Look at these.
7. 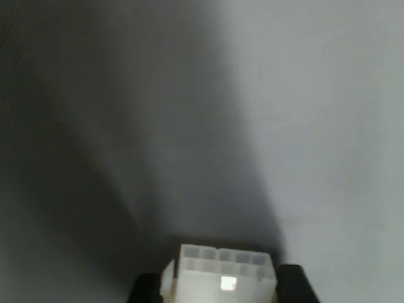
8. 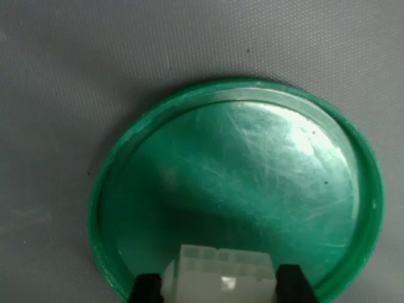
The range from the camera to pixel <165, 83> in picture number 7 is 0.113 m.
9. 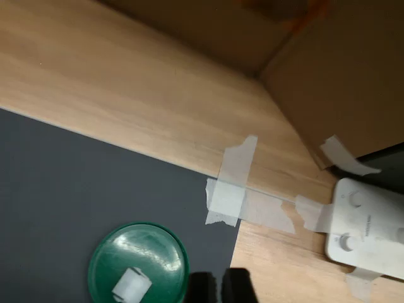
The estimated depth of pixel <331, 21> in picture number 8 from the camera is 0.125 m.
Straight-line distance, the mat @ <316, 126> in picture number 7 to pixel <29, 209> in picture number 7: 0.097 m.
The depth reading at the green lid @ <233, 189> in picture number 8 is 0.140 m.
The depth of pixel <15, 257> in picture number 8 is 0.152 m.
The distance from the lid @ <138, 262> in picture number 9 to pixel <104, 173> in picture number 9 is 0.088 m.
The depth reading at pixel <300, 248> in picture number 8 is 0.150 m.
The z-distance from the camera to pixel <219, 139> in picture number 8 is 0.133 m.
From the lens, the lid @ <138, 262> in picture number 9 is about 0.353 m away.
